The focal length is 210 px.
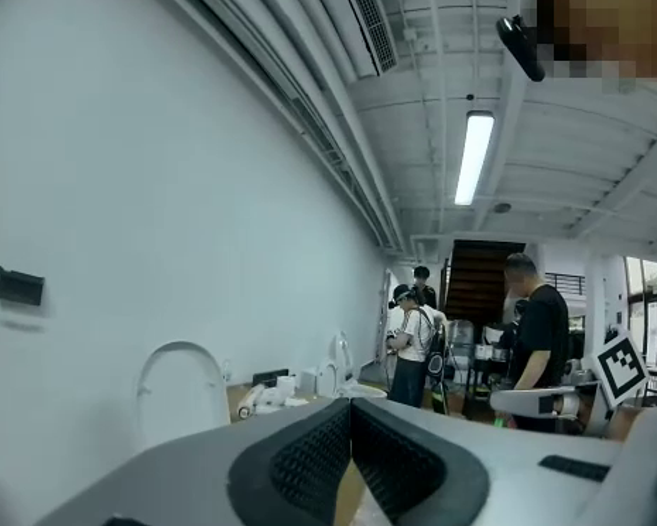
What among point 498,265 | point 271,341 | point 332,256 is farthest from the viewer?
point 498,265

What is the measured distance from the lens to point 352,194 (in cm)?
229.2

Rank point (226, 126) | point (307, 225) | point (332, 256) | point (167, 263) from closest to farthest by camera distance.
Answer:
1. point (167, 263)
2. point (226, 126)
3. point (307, 225)
4. point (332, 256)

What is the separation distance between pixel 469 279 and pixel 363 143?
3.235m

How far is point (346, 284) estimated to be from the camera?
2529 millimetres

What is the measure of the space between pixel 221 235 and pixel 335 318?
1.554 metres

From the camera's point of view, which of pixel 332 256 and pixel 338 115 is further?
pixel 332 256

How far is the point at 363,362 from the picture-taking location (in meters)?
3.146

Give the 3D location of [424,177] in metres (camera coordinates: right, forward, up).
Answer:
(1.084, 2.293, 1.016)

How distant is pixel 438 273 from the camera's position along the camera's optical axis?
4.132 metres

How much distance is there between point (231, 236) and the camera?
1154 millimetres

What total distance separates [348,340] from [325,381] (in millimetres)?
1183

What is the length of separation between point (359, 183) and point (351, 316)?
5.219ft

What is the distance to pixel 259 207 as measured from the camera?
1.342 metres

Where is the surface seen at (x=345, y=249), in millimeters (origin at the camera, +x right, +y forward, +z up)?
(195, 2494, 159)

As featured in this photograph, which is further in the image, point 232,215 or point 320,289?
point 320,289

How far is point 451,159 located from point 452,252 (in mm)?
2085

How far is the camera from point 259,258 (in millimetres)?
1338

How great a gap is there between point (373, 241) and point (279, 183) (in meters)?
2.245

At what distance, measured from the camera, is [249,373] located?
1202 millimetres

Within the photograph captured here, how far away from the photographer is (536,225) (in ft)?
7.448

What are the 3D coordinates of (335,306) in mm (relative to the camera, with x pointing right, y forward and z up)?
(74, 2285, -468)

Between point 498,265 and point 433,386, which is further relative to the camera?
point 498,265
